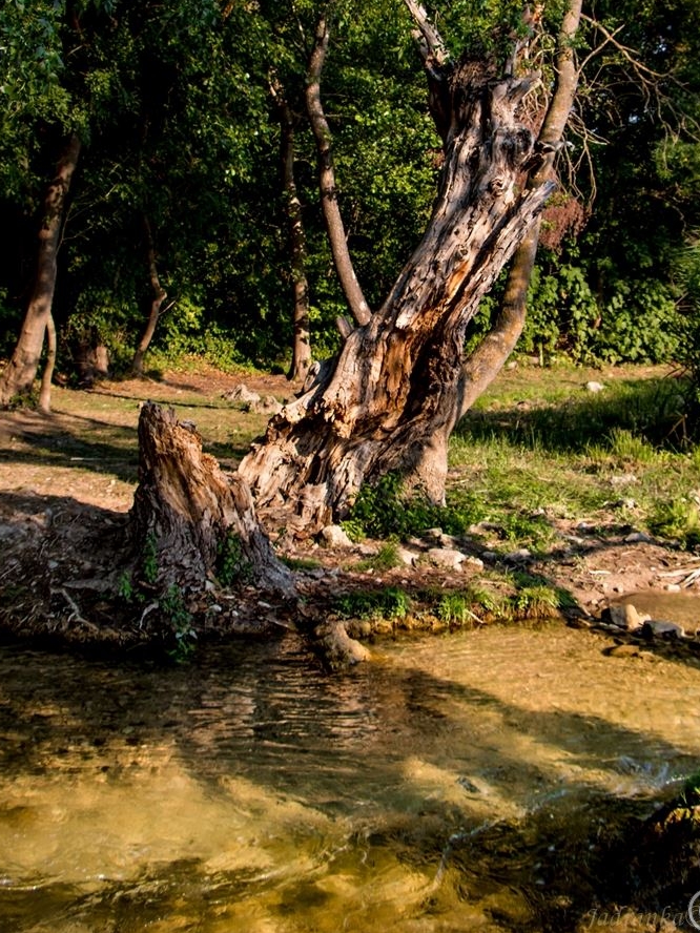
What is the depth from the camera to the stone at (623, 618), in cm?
707.8
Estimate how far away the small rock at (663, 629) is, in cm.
687.9
